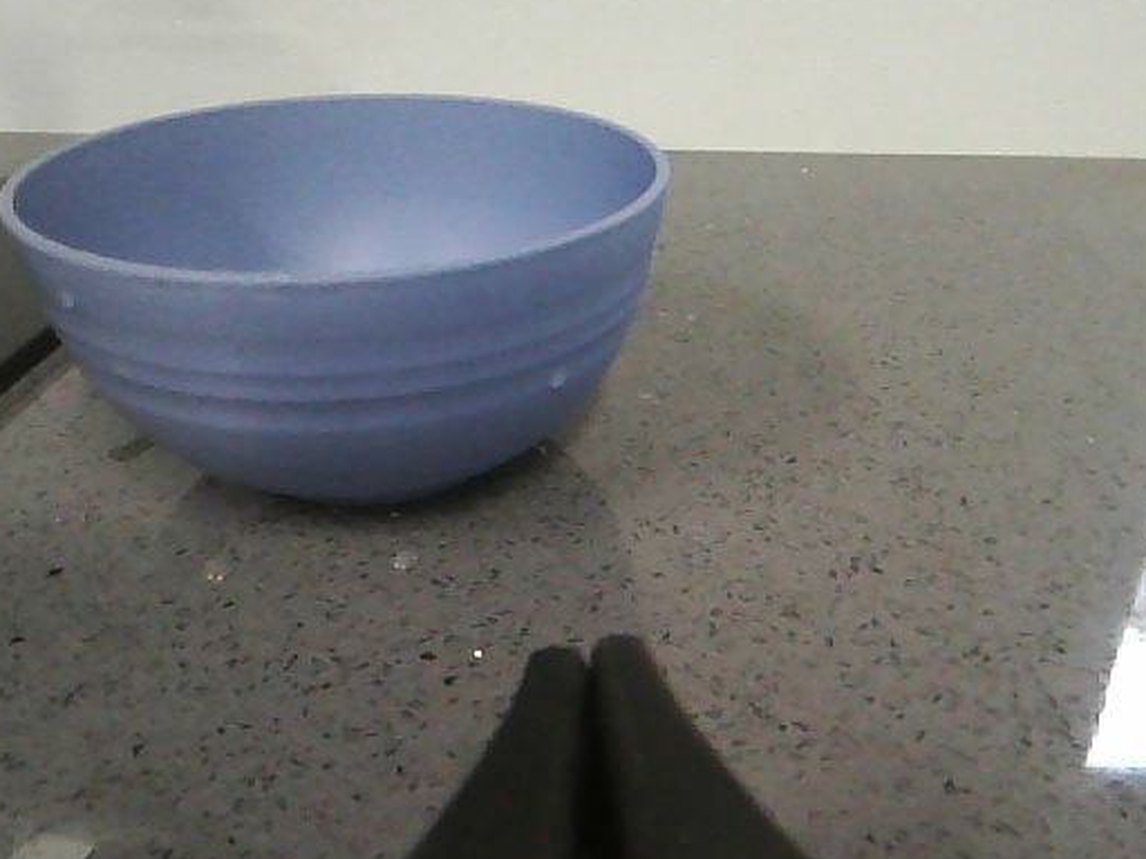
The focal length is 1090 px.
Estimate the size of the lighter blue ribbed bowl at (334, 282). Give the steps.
Physical size ≈ 12.1 cm
Edges: (45, 298), (639, 298)
Apparent size = 639 − 45 = 594 px
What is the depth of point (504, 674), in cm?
21.3
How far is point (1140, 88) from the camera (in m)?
0.544
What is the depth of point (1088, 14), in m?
0.529
